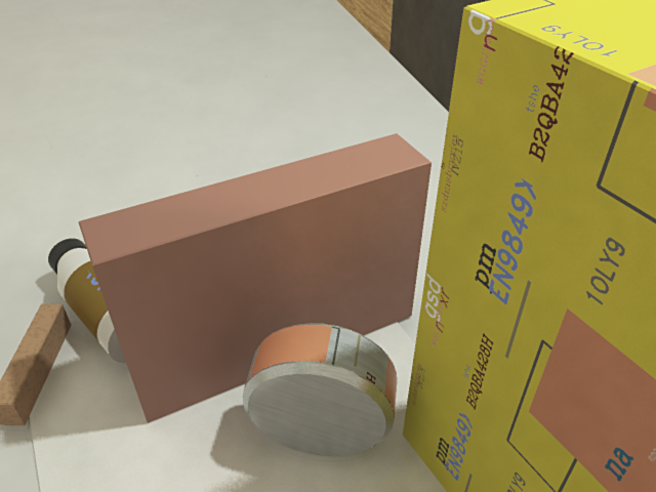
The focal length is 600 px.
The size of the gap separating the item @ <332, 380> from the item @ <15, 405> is 14.3 centimetres.
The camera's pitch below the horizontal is 41 deg.
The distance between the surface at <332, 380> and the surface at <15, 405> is 20.2 centimetres.
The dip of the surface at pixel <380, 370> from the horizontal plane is 51 deg.
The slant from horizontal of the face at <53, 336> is 90 deg.
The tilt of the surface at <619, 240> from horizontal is 90 deg.
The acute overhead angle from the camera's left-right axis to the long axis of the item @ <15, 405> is 89 deg.
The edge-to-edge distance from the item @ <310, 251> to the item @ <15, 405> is 5.8 centimetres.
